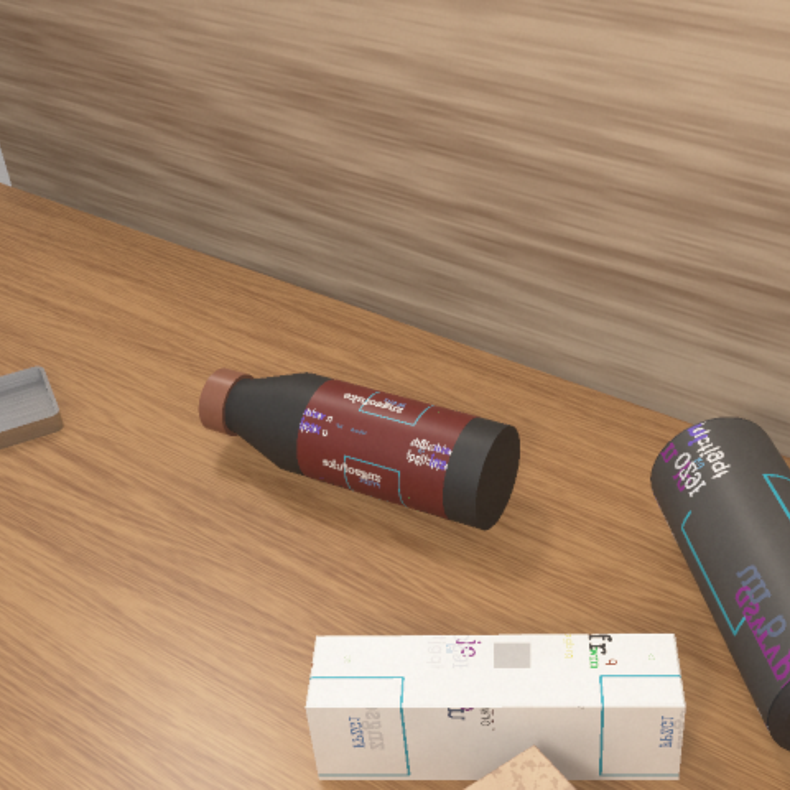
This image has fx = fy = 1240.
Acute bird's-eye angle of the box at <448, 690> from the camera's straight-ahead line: 83°
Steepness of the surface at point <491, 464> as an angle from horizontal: 88°
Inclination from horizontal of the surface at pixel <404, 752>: 90°
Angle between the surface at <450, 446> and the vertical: 62°
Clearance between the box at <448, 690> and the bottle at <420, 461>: 8 cm
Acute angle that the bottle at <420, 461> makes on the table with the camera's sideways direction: 28°
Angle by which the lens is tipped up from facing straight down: 53°
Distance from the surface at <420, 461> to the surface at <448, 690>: 12 cm
